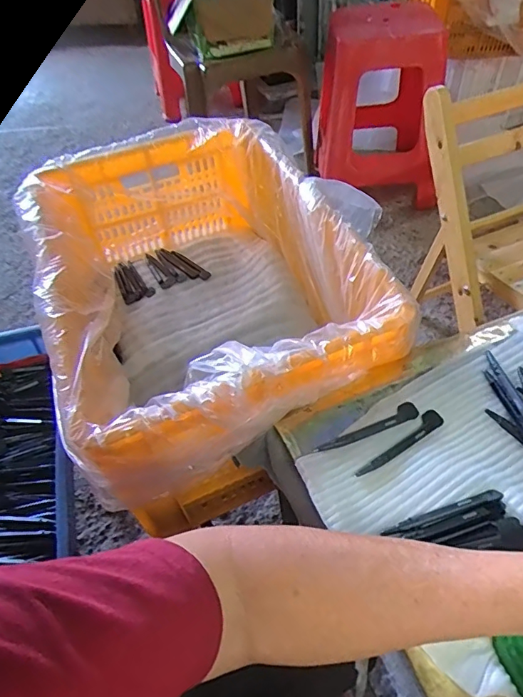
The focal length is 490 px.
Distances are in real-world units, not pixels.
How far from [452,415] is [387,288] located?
0.144 metres

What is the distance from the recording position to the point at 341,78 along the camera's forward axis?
1166 millimetres

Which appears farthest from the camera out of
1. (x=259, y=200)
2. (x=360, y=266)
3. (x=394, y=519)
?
(x=259, y=200)

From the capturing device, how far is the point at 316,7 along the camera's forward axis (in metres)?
1.646

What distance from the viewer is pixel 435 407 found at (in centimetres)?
44.1

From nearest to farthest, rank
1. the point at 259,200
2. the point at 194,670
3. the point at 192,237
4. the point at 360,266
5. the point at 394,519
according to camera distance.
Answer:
the point at 194,670 < the point at 394,519 < the point at 360,266 < the point at 259,200 < the point at 192,237

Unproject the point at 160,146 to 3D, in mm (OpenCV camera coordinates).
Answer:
(-143, -286, 691)

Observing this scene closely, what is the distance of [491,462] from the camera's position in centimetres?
40.2

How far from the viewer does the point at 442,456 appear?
0.409 metres

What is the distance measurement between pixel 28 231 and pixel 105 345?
0.518ft

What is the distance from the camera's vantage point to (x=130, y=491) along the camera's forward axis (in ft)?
1.574

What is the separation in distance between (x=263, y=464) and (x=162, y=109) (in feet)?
5.084

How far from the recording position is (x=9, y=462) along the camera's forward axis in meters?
0.638

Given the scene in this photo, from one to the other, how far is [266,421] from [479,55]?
4.654 ft

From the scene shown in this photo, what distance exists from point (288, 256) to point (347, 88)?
718mm

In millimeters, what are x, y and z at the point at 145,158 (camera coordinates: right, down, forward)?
(-162, -266, 685)

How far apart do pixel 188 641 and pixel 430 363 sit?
0.339 m

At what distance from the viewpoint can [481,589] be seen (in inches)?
10.10

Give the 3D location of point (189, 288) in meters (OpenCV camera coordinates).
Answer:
(-0.111, -0.092, 0.756)

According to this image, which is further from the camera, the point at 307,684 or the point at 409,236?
the point at 409,236

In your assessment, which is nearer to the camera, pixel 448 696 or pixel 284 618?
pixel 284 618

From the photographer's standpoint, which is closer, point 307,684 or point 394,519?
point 394,519

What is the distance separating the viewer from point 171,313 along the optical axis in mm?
712
